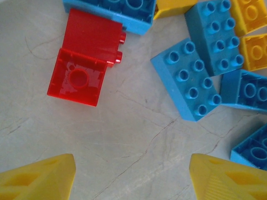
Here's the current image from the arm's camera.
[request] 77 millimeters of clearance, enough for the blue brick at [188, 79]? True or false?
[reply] true
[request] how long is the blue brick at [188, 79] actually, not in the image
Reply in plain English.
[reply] Looks like 61 millimeters.
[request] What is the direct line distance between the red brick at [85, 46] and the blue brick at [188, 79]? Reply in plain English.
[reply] ~82 millimeters
